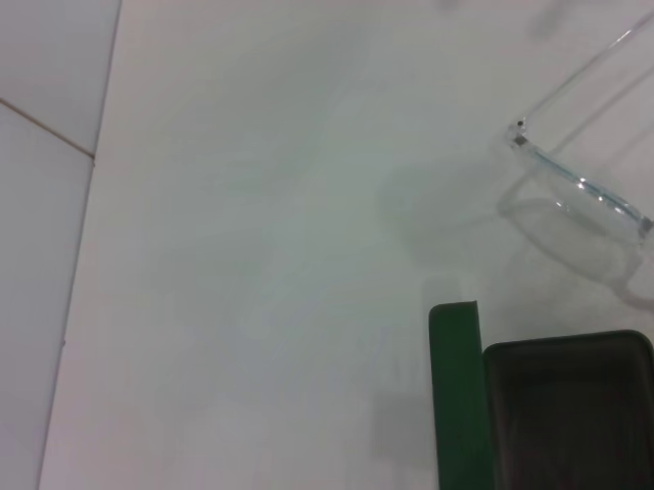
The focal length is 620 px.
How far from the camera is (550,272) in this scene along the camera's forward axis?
0.898 feet

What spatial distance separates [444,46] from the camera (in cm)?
34.6

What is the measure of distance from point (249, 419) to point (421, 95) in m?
0.20

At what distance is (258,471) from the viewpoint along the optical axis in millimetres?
308

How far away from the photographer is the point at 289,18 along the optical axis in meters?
0.42

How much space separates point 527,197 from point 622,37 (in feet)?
0.29

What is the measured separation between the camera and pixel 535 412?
254 millimetres

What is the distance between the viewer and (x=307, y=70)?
0.39 meters

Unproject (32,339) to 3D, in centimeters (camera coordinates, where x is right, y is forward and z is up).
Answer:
(-17.8, 38.8, -5.7)

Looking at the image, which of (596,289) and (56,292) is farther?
(56,292)

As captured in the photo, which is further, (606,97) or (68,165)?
(68,165)

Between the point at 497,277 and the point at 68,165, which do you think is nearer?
the point at 497,277

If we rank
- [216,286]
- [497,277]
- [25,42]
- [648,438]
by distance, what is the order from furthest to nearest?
[25,42]
[216,286]
[497,277]
[648,438]

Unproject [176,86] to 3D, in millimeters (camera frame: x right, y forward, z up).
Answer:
(-103, 448, 116)

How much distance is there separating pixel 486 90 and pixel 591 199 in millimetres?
82

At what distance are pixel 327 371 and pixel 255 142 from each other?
158 mm

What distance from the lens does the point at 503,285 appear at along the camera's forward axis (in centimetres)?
28.2

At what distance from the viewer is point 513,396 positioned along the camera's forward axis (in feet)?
0.85

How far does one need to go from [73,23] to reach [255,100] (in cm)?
16.7

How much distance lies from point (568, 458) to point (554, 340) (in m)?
0.05

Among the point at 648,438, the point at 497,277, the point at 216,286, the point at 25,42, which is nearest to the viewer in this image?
the point at 648,438

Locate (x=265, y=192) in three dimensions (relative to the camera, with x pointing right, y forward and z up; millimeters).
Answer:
(-33, 371, 33)

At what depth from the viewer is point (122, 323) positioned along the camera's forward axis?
0.39m
